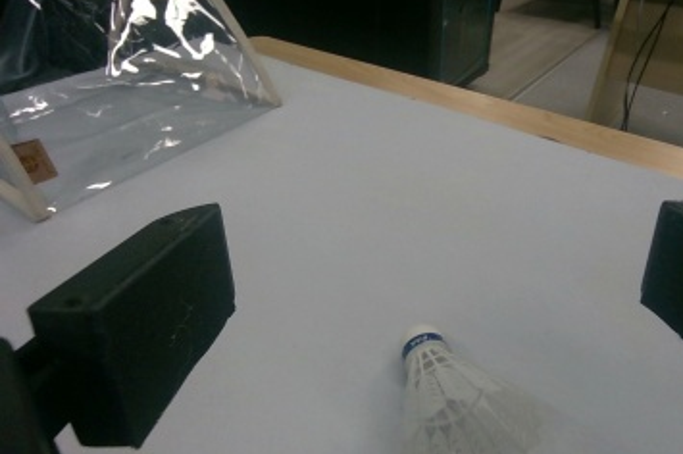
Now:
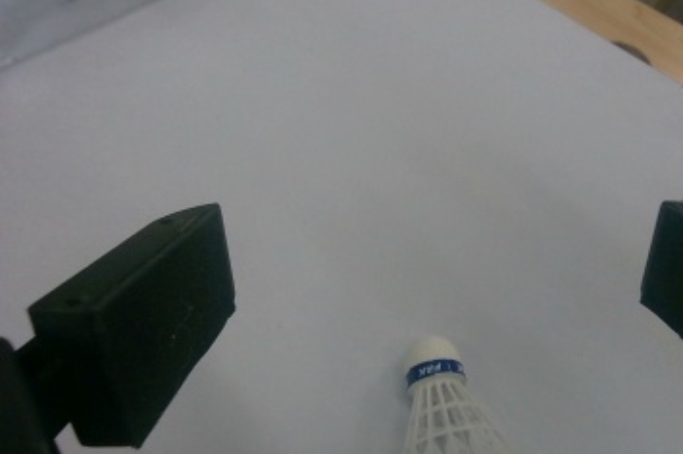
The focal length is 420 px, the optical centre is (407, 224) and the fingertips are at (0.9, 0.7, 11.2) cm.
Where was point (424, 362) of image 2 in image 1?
[411, 339]
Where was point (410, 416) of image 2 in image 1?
[407, 390]
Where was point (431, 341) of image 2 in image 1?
[420, 325]
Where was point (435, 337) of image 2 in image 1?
[423, 328]
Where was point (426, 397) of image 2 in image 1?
[417, 364]
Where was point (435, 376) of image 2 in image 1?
[422, 345]
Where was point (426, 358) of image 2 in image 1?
[413, 335]
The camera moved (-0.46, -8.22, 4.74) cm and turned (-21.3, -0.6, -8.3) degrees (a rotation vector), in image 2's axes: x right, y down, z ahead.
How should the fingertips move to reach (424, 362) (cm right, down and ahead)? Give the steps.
In image 1: (411, 339)
Lens distortion: small
With the camera's turn undone = (411, 339) rotated by (21.3, 0.6, 8.3) degrees = (410, 180)
Disparity in y = 180 - 362 = -182 px
Pixels from centre = 180 - 224 = -44 px
Depth = (focal length * move down - pixels from centre * move ahead) / disparity = (420 * (-8.22) - (-44) * 4.74) / (-182) = (-3452.4 - (-208.56)) / (-182) = -3243.84 / (-182) = 17.8 cm
Right of the camera = (x - centre x) * depth / focal length = (424 - 407) * 17.8 / 420 = 0.7 cm
Down from the camera = (y - centre y) * depth / focal length = (362 - 224) * 17.8 / 420 = 5.8 cm
From the fingertips = (right, down, depth) - fingertips = (0.7, 5.8, 17.8) - (0.9, 0.7, 11.2) = (-0.2, 5.1, 6.6) cm
Between the fingers? no
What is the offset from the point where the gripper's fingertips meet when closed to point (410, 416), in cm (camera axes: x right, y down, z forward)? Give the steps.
In image 1: (407, 390)
Lens distortion: small
With the camera's turn undone = (407, 390) rotated by (21.3, 0.6, 8.3) degrees = (400, 225)
Disparity in y = 225 - 416 = -191 px
Pixels from centre = 225 - 224 = 1 px
Depth = (focal length * move down - pixels from centre * move ahead) / disparity = (420 * (-8.22) - 1 * 4.74) / (-191) = (-3452.4 - 4.74) / (-191) = -3457.14 / (-191) = 18.1 cm
Right of the camera = (x - centre x) * depth / focal length = (410 - 407) * 18.1 / 420 = 0.1 cm
Down from the camera = (y - centre y) * depth / focal length = (416 - 224) * 18.1 / 420 = 8.3 cm
From the fingertips = (right, down, depth) - fingertips = (0.1, 8.3, 18.1) - (0.9, 0.7, 11.2) = (-0.8, 7.6, 6.9) cm
Between the fingers? no
